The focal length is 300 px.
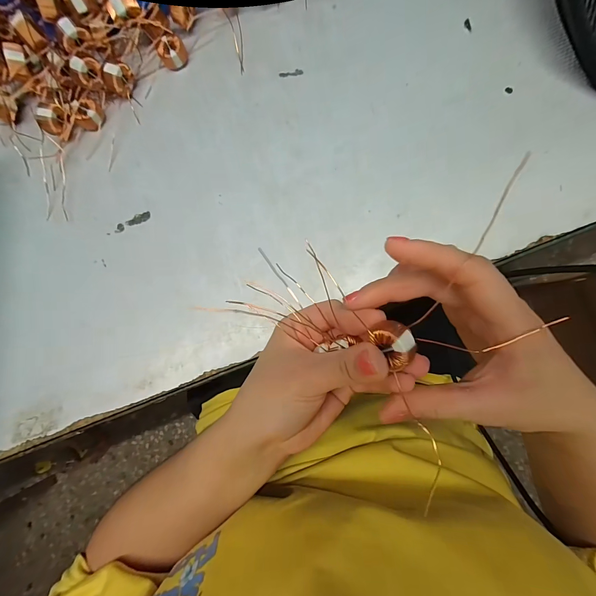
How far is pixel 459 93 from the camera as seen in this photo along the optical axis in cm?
25.6

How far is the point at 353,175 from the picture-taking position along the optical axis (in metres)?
0.255

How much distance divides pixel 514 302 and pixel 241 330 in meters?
0.181

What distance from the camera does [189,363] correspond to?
243mm

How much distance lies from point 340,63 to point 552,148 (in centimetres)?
19.2

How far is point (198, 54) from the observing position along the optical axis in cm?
27.7

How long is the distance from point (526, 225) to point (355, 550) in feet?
0.847

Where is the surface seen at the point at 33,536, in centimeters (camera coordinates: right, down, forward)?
(-82.7, 74.6, 93.5)

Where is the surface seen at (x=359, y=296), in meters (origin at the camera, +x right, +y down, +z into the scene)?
(0.034, -0.001, 0.166)

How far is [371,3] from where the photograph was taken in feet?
0.885

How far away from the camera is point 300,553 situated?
0.174 m

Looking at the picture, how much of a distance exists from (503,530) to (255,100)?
0.369 metres

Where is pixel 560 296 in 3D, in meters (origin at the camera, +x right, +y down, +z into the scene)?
(0.679, -0.003, 0.772)

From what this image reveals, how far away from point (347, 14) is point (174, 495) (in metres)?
0.427

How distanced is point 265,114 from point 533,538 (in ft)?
1.188

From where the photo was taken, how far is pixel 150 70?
0.278 metres

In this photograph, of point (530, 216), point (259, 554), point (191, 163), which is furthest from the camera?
point (191, 163)

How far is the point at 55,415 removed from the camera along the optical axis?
0.243m

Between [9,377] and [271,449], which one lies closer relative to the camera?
[271,449]

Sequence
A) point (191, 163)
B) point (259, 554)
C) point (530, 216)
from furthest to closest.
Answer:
point (191, 163), point (530, 216), point (259, 554)

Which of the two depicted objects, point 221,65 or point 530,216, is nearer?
point 530,216

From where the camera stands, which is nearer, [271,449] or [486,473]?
[271,449]

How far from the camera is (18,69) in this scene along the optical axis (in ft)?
0.797
